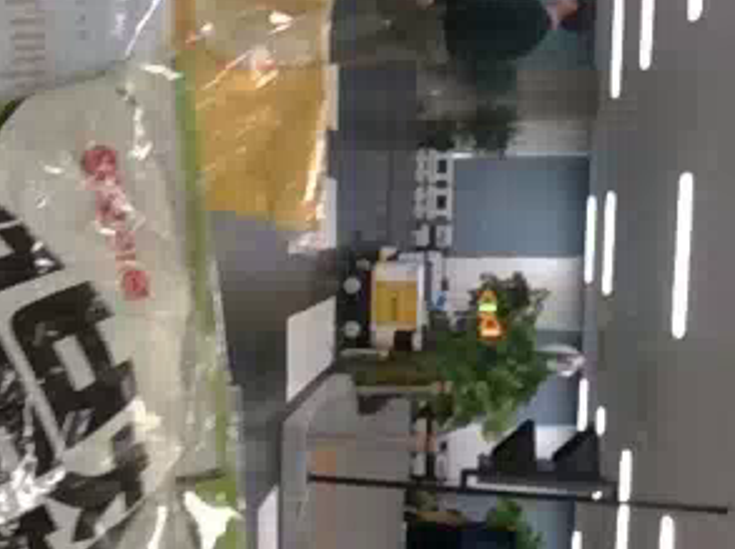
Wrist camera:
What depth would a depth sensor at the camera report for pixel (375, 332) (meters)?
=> The depth is 7.417 metres.
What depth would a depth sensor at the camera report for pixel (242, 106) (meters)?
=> The depth is 0.291 metres.
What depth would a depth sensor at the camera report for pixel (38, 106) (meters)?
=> The depth is 0.257 metres.
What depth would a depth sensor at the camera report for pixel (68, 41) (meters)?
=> The depth is 0.267 metres.
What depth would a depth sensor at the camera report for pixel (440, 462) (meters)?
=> The depth is 7.107 metres.
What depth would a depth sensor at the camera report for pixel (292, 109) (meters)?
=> The depth is 0.299 metres.
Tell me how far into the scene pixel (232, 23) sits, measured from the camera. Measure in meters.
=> About 0.282 metres.
